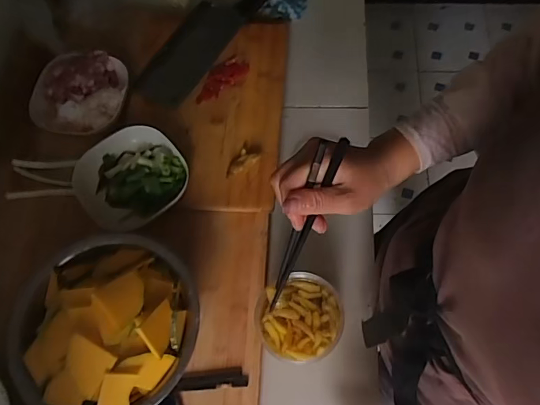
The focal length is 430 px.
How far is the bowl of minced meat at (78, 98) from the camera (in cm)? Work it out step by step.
Edges: (32, 92), (126, 92)
True size ≈ 14.6 cm
Apparent size = 126 - 32 = 94 px
Distance = focal length · true size / apparent size = 430 · 14.6 / 94 = 66.8 cm
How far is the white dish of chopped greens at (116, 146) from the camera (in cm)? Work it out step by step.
Edges: (85, 211), (175, 146)
True size ≈ 15.7 cm
Apparent size = √((175 - 85)² + (211 - 146)²) = 111 px
Distance = focal length · true size / apparent size = 430 · 15.7 / 111 = 60.8 cm
